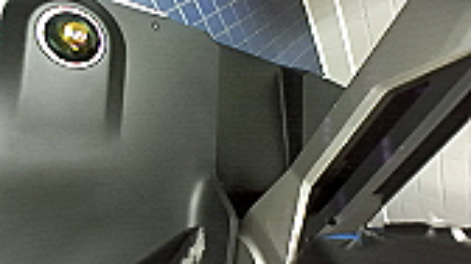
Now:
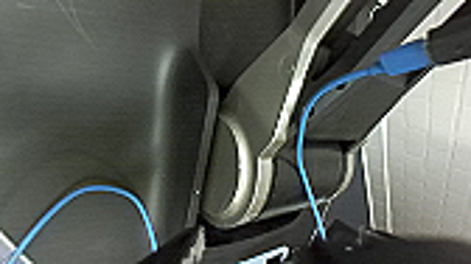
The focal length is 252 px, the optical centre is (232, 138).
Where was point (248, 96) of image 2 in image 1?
[261, 223]
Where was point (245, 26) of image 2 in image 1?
[248, 139]
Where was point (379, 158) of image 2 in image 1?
hidden
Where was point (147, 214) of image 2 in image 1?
out of view
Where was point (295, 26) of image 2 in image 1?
[292, 172]
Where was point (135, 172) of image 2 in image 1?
out of view
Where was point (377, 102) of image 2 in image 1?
[361, 217]
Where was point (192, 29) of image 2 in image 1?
[210, 163]
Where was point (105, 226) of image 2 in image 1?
out of view
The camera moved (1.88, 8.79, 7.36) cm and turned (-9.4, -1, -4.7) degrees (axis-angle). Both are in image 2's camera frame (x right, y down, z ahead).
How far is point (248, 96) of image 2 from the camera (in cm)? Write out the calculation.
In image 1: (261, 223)
Lens distortion: small
Corrected for the turn = (261, 223) rotated by (9.4, 1, 4.7) degrees = (259, 181)
Shift in y = 181 − 96 = 85 px
Pixels from centre = 181 − 138 = 43 px
Depth = (focal length × move down − pixels from centre × move ahead) / shift = (252 × 8.79 − 43 × 7.36) / 85 = (2215.08 − 316.48) / 85 = 1898.6 / 85 = 22.3 cm
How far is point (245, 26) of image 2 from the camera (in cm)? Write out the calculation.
In image 1: (248, 139)
Lens distortion: small
Corrected for the turn = (248, 139) rotated by (9.4, 1, 4.7) degrees = (254, 99)
Shift in y = 99 − 26 = 73 px
Pixels from centre = 99 − 138 = -39 px
Depth = (focal length × move down − pixels from centre × move ahead) / shift = (252 × 8.79 − (-39) × 7.36) / 73 = (2215.08 − (-287.04)) / 73 = 2502.12 / 73 = 34.3 cm
